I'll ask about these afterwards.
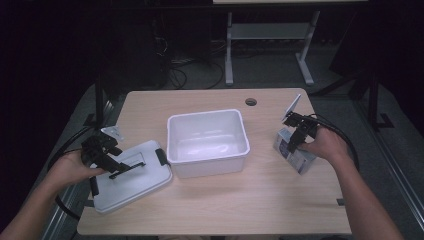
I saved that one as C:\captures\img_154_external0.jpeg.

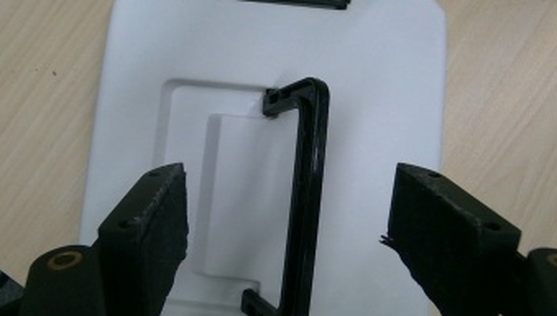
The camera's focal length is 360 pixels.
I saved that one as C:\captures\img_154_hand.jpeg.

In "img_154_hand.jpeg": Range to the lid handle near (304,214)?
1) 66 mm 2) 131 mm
2) 131 mm
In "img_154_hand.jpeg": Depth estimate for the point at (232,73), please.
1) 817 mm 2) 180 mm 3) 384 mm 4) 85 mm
2) 180 mm
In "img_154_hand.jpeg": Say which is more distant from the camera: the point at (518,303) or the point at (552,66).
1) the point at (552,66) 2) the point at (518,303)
1) the point at (552,66)
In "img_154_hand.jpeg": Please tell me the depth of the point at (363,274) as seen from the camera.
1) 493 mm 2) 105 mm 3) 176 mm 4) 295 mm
3) 176 mm
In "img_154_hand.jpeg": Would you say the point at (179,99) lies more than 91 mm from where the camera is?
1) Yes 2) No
1) Yes
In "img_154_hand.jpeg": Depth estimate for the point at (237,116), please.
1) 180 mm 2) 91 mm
1) 180 mm
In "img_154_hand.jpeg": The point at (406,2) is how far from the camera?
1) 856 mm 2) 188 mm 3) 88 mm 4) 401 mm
2) 188 mm
